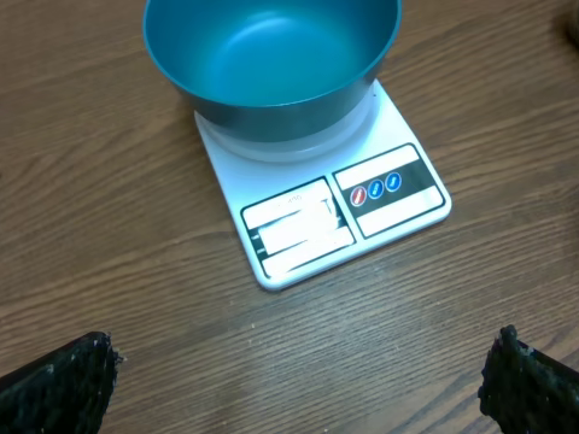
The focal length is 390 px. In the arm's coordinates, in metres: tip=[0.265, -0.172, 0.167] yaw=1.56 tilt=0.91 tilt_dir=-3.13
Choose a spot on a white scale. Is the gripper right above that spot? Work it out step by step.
White scale: at (333, 192)
Spot straight below the gripper: (312, 389)
Gap right in the image ≈ 0.015 m
Gap up in the image ≈ 0.132 m
Image right, in the arm's axes = (cos(yaw), sin(yaw)) = (cos(1.56), sin(1.56)) = (0.011, 1.000)
Image up, in the arm's axes = (-sin(yaw), cos(yaw)) = (-1.000, 0.011)
Move = gap right · image right + gap up · image up = 0.015 · (0.011, 1.000) + 0.132 · (-1.000, 0.011) = (-0.132, 0.016) m
New position = tip + move = (0.265, -0.172) + (-0.132, 0.016) = (0.133, -0.156) m
Distance to move = √((-0.132)² + 0.016²) = 0.133 m
Lined up (within 0.02 m)? 0.133 ≥ 0.02, so no
